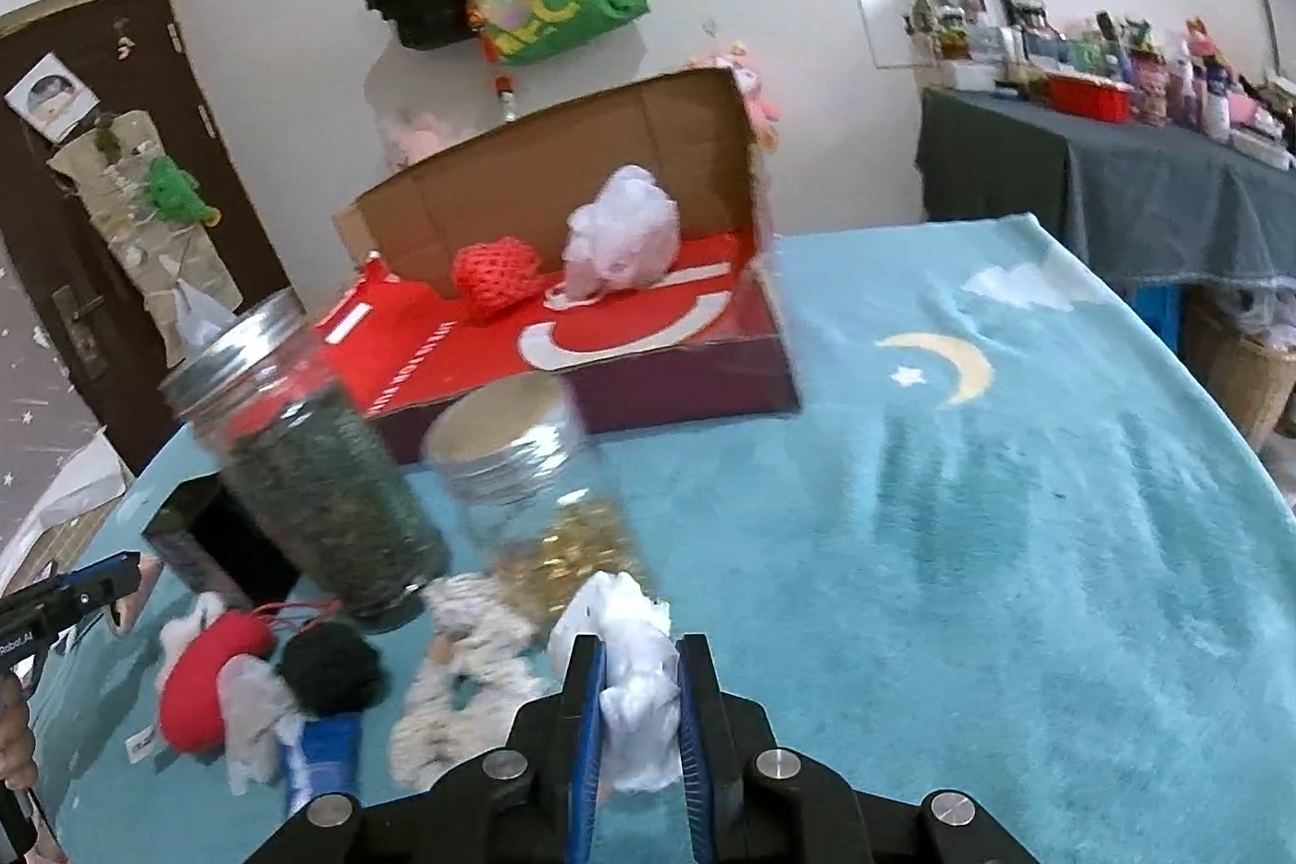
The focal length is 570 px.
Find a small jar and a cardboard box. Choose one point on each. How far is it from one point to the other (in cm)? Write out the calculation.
Small jar: at (513, 458), depth: about 13.0 cm
Cardboard box: at (684, 350), depth: about 20.9 cm
Gap in the image plane: about 6.7 cm
Depth gap = 20.9 - 13.0 = 7.9 cm
Total distance = sqrt(gap in the image plane^2 + depth gap^2) = sqrt(6.7^2 + 7.9^2) = 10.4 cm
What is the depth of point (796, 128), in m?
1.01
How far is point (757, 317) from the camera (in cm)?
19.7
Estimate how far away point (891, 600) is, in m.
0.15
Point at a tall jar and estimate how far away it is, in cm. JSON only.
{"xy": [262, 400], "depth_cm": 14.7}
